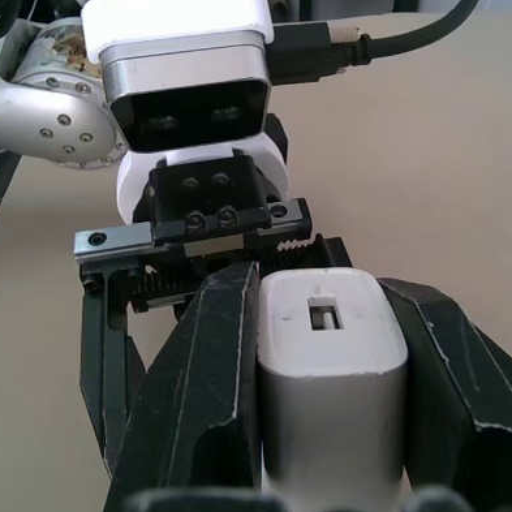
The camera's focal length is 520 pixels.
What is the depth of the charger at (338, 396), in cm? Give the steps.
True size: about 2.0 cm
Endpoints: (262, 396), (405, 396)
Size in the image = 405 - 262 = 143 px
Depth = focal length * true size / size in the image = 520 * 2.0 / 143 = 7.3 cm
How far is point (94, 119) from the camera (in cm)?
22.7
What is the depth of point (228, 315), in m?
0.07
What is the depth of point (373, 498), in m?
0.08
